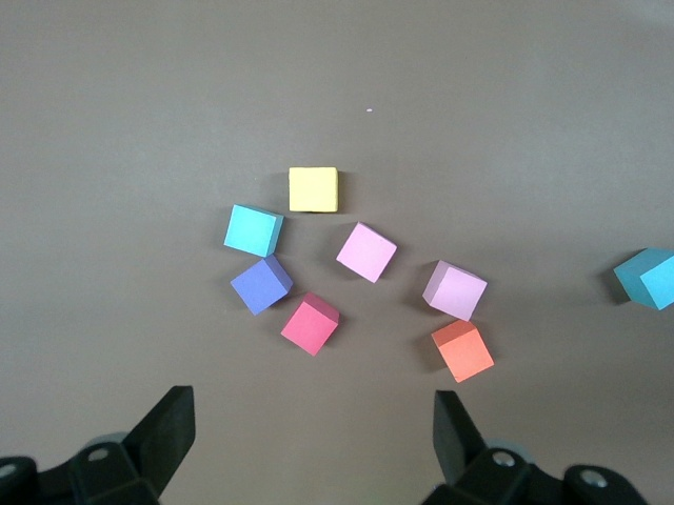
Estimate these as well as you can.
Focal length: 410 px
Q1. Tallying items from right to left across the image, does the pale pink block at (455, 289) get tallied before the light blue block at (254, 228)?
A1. Yes

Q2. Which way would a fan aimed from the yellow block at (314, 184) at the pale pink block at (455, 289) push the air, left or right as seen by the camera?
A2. Right

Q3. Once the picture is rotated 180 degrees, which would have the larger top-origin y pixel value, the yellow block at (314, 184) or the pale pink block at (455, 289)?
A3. The yellow block

